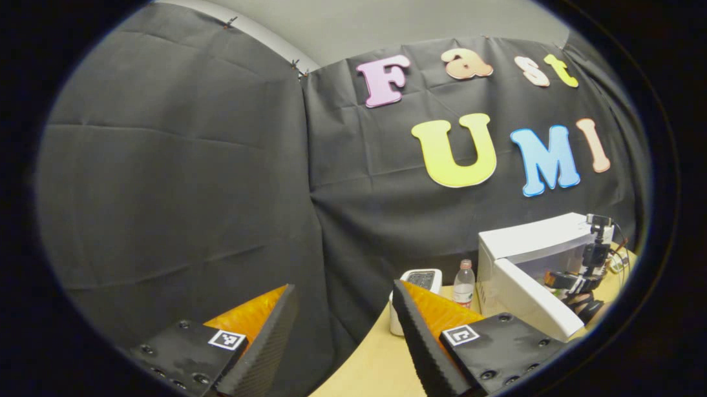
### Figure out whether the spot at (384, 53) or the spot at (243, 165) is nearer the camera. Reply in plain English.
The closer one is the spot at (243, 165).

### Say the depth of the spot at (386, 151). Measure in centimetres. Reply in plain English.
The depth is 88 cm.

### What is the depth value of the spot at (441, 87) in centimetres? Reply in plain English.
Around 79 cm.

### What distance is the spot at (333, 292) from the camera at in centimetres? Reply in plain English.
Depth: 94 cm.

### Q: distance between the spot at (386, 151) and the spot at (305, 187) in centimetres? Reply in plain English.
About 41 cm.

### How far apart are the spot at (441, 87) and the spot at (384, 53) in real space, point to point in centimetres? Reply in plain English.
The distance is about 44 cm.

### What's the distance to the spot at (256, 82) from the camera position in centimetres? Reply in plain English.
Maybe 72 cm.

